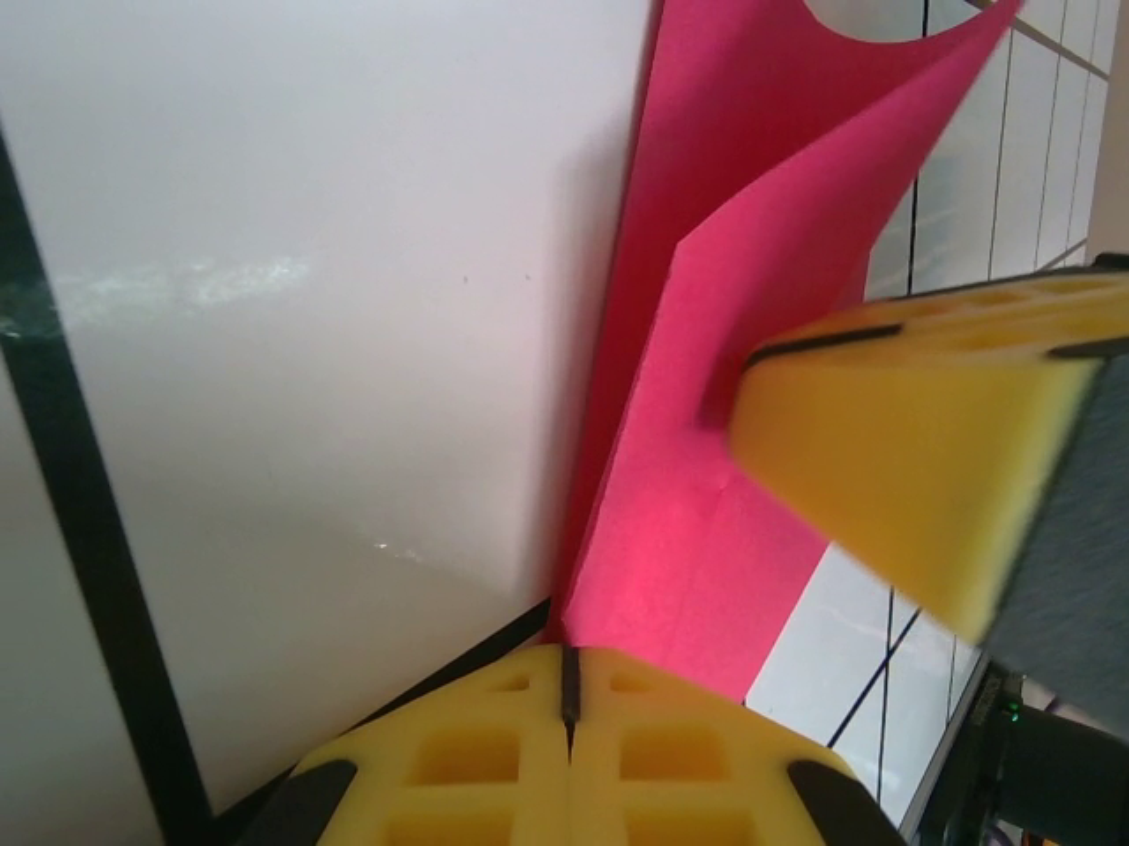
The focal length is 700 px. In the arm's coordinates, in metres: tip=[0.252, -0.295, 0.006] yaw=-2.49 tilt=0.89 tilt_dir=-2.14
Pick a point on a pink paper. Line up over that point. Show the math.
Pink paper: pixel (785, 131)
Where the gripper would land: (549, 670)
Error right in the image ≈ 0.045 m
Error up in the image ≈ 0.076 m
Image right, in the arm's axes = (cos(yaw), sin(yaw)) = (cos(-2.49), sin(-2.49)) = (-0.795, -0.606)
Image up, in the arm's axes = (-sin(yaw), cos(yaw)) = (0.606, -0.795)
Move = error right × image right + error up × image up = 0.045 × (-0.795, -0.606) + 0.076 × (0.606, -0.795) = (0.010, -0.088) m
New position = tip + move = (0.252, -0.295) + (0.010, -0.088) = (0.262, -0.383) m
Length of the move = √(0.010² + (-0.088)²) = 0.089 m
Lined up already (within 0.02 m)? 0.089 ≥ 0.02, so no
